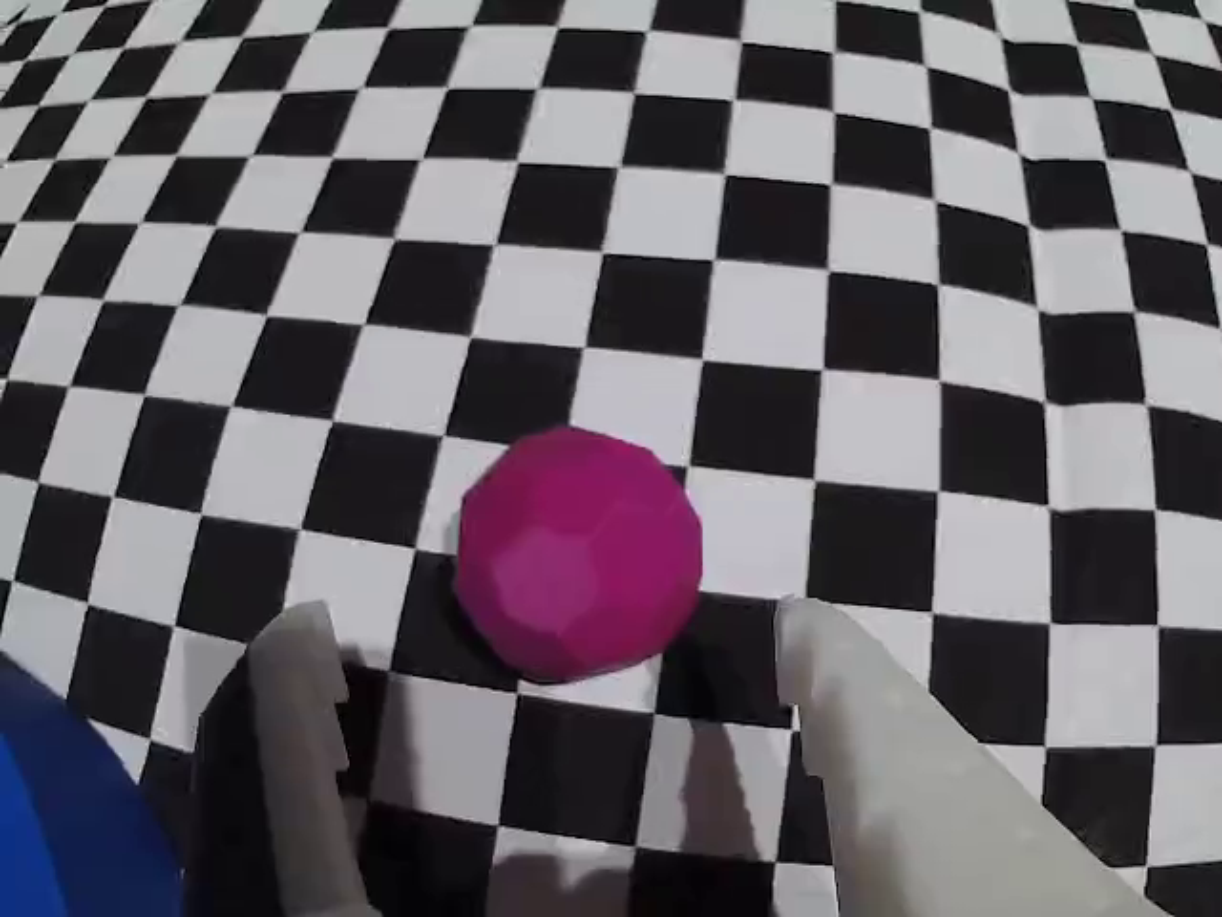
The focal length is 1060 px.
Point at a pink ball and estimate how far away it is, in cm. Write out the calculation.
Pixel: (579, 535)
Opposite edges: (578, 430), (578, 677)
Span in pixels = 677 − 430 = 247 px
Actual span ≈ 3.2 cm
Depth = focal length × actual span / span in pixels = 1060 × 3.2 / 247 = 13.7 cm
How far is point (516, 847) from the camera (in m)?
0.139
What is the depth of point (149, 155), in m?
0.199
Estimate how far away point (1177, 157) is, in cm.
19.8
